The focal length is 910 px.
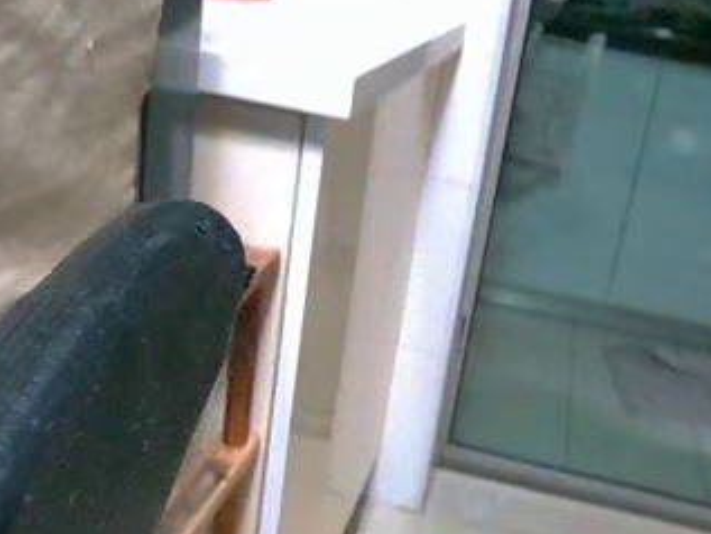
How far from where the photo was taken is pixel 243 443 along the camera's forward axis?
0.80m

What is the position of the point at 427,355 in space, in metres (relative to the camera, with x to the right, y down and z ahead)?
(0.097, 0.120, 1.255)

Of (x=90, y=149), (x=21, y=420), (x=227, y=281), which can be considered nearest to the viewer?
(x=21, y=420)

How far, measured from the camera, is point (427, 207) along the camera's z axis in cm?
118.3

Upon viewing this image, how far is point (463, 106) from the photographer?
114.6 cm

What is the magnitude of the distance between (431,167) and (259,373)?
0.48 metres

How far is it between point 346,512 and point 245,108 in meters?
0.56

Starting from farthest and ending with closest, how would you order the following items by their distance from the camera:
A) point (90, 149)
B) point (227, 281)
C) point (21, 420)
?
point (90, 149) → point (227, 281) → point (21, 420)

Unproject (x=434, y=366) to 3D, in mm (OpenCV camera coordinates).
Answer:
(107, 136, 1259)

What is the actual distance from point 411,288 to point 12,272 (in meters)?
0.85

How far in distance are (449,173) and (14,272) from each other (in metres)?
0.83

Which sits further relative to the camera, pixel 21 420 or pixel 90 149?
pixel 90 149

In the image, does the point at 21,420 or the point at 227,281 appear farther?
the point at 227,281

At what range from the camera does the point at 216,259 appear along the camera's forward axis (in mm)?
95

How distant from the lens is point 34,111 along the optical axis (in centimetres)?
38.4

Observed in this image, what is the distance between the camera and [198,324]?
91 mm

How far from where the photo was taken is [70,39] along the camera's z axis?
39.4 cm

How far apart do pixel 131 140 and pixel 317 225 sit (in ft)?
0.98

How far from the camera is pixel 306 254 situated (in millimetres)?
745

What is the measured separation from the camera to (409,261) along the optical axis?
1191 millimetres

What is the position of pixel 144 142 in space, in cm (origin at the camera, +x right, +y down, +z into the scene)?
(-11.0, -6.6, 48.1)

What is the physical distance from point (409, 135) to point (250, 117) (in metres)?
0.32
